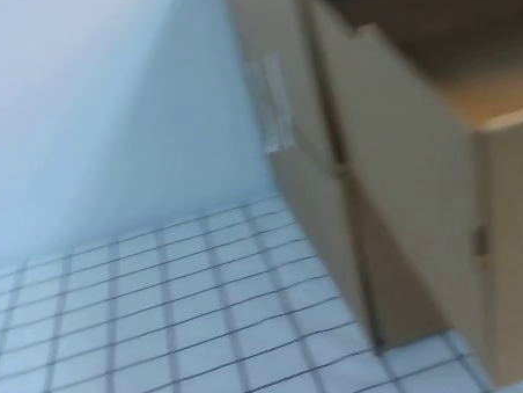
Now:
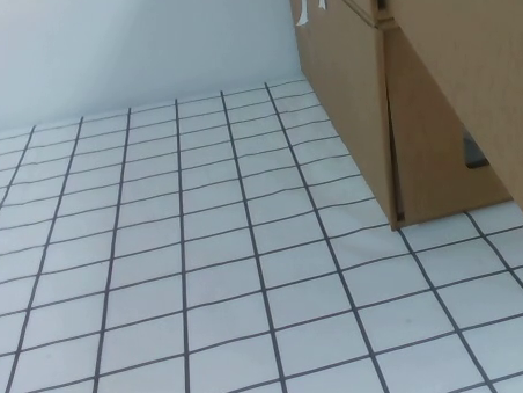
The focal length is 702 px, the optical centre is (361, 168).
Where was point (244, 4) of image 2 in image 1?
[219, 132]
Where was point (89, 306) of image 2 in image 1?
out of view
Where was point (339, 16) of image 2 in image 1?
[309, 158]
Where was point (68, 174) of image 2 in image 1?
[59, 314]
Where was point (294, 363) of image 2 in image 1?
out of view
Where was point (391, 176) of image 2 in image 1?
[368, 306]
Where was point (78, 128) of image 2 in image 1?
[64, 262]
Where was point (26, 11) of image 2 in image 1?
[11, 158]
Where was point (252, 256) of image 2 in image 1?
out of view
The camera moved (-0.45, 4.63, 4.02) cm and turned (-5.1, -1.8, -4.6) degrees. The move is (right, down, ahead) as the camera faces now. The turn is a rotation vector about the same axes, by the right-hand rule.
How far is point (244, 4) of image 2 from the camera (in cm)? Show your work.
Match in image 1: (219, 132)
Lens distortion: small
Corrected for the turn = (219, 132) rotated by (5.1, 1.8, 4.6) degrees = (246, 59)
Shift in y = 59 − 4 = 55 px
Pixels from centre = 59 − 168 = -109 px
Depth = (focal length × move down − pixels from centre × move ahead) / shift = (702 × 4.63 − (-109) × 4.02) / 55 = (3250.26 − (-438.18)) / 55 = 3688.44 / 55 = 67.1 cm
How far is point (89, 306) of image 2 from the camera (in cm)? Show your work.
Match in image 1: out of view, so can't triangulate
Depth by eye ≈ 42.7 cm
